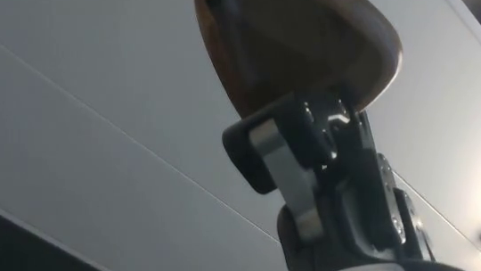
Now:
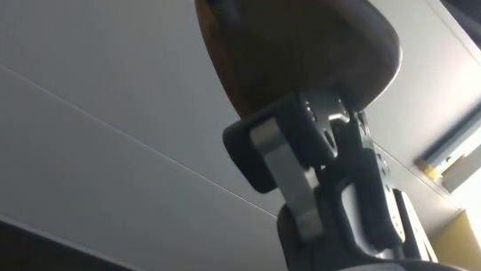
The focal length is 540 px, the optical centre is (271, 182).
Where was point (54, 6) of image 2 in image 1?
[136, 53]
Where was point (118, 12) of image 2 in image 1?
[194, 63]
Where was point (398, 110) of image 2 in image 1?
[465, 182]
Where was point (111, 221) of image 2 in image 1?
[163, 262]
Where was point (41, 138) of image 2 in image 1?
[108, 175]
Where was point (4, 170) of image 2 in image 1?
[69, 202]
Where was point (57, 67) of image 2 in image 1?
[132, 109]
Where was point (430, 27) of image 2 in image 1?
out of view
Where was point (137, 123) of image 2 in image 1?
[200, 169]
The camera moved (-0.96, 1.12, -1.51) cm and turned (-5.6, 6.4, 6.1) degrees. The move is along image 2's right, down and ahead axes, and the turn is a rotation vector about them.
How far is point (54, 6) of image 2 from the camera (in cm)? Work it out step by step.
Match in image 1: (136, 53)
Lens distortion: small
Corrected for the turn = (136, 53) rotated by (5.6, -6.4, -6.1) degrees = (48, 9)
Shift in x = 48 - 54 = -6 px, too small to triangulate
Estimated depth ≈ 121.5 cm
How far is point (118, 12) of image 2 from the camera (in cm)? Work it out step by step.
Match in image 1: (194, 63)
Lens distortion: small
Corrected for the turn = (194, 63) rotated by (5.6, -6.4, -6.1) degrees = (112, 15)
Shift in x = 112 - 118 = -6 px, too small to triangulate
Estimated depth ≈ 126.7 cm
